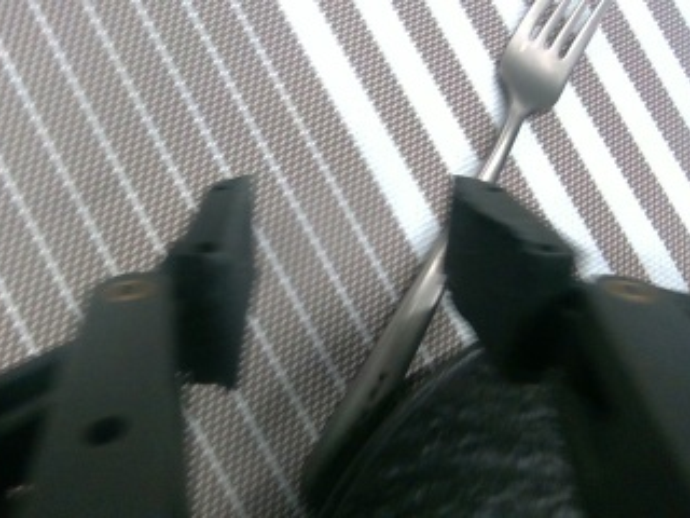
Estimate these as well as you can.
Please report the distance between the lens and the fork located at (497, 150). In inches, please. Answer in a sentence. Answer: Relative to the camera, the fork located at (497, 150) sits at a depth of 5.8 inches.
Estimate depth: the striped mat located at (26, 139). In inches, please. Answer in a sentence. Answer: By my estimate, the striped mat located at (26, 139) is 4.5 inches from the camera.
Estimate how far the fork located at (497, 150) lies from pixel (292, 184) in the physical scene. In inches, please. Answer in a sentence. Answer: The fork located at (497, 150) lies at a distance from pixel (292, 184) of about 2.6 inches.
Guess how far pixel (298, 275) is from the lens. In inches, please. Answer in a sentence. Answer: Relative to the camera, pixel (298, 275) sits at a depth of 5.0 inches.
